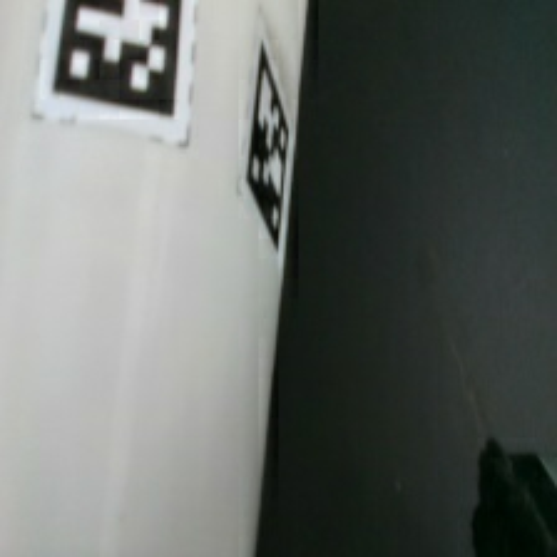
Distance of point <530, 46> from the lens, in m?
Approx. 0.153 m
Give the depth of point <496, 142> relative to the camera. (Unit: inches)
Approx. 5.5 in
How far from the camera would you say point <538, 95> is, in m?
Approx. 0.145 m
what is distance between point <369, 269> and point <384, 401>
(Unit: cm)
Approx. 2.6 cm
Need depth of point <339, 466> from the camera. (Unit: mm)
Approx. 111 mm
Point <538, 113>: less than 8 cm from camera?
Nope
